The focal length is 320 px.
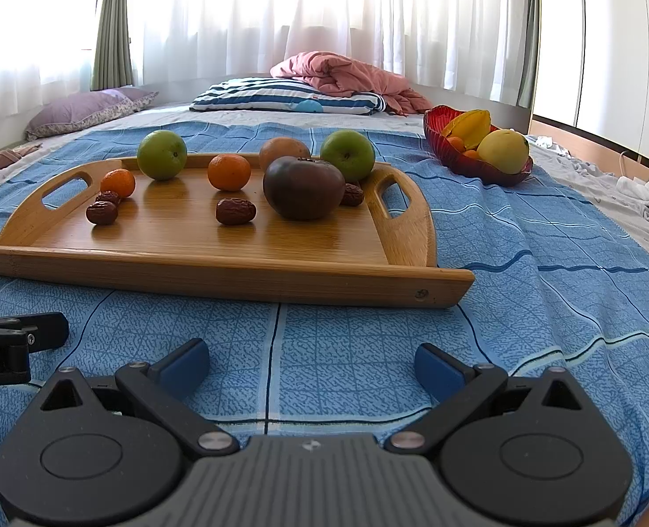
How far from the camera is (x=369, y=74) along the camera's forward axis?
1.102 m

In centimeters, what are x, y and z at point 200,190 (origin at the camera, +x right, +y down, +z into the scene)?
(-12.2, -7.3, 30.5)

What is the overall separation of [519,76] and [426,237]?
1.892 metres

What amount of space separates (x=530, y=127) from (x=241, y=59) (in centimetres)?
153.3

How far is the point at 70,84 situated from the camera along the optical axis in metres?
1.031

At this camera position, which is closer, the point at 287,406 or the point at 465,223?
the point at 287,406

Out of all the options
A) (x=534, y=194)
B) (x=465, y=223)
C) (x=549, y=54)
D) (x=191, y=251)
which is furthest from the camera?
(x=549, y=54)

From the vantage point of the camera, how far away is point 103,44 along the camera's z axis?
108.1cm

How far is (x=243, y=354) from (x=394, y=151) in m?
0.475

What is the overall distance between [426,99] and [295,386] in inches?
61.44

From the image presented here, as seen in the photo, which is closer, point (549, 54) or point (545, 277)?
point (545, 277)

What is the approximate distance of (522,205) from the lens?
37.7 centimetres

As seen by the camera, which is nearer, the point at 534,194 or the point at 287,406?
the point at 287,406

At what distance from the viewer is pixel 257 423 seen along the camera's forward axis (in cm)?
11.3

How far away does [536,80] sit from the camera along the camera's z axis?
49.48 inches

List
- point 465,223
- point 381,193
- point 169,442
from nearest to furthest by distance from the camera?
point 169,442, point 465,223, point 381,193

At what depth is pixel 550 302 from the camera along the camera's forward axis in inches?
7.38

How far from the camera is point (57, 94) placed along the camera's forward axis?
96.0 cm

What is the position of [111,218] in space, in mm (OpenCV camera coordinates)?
(-176, -38, 230)

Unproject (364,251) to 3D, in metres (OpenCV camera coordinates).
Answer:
(0.027, -0.008, 0.225)

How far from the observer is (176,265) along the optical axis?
16.6 centimetres

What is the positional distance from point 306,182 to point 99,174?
26.9cm

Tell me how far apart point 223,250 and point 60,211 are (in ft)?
0.640
